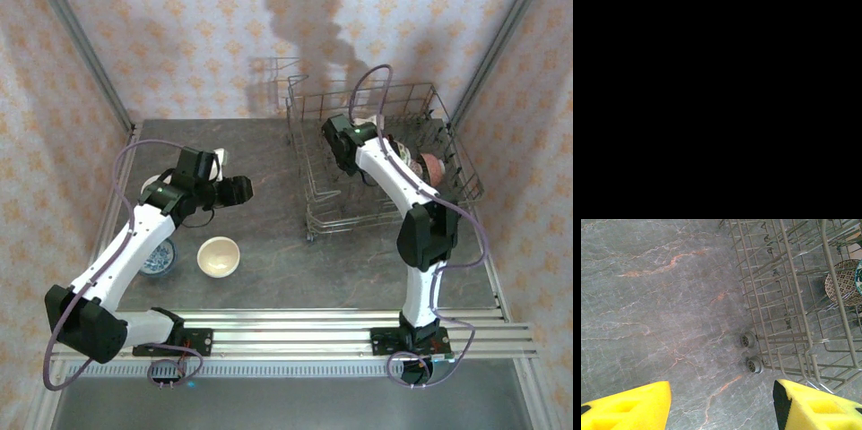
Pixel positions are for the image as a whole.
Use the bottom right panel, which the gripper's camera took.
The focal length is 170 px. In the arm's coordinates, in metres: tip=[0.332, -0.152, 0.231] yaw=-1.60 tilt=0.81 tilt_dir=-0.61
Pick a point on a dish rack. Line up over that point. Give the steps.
Dish rack: at (791, 307)
Spot straight below the gripper: (656, 369)
Gap right in the picture ≈ 0.329 m
Gap up in the picture ≈ 0.148 m
Picture right, in the arm's axes = (cos(yaw), sin(yaw)) = (cos(-1.60), sin(-1.60)) = (-0.029, -1.000)
Picture up, in the arm's axes = (-sin(yaw), cos(yaw)) = (1.000, -0.029)
Move = gap right × picture right + gap up × picture up = 0.329 × (-0.029, -1.000) + 0.148 × (1.000, -0.029) = (0.138, -0.333) m
Target = tip + move = (0.332, -0.152) + (0.138, -0.333) = (0.470, -0.485) m
Length of the move = √(0.138² + (-0.333)²) = 0.360 m
Lined up before the move (within 0.02 m)? 0.360 ≥ 0.02, so no
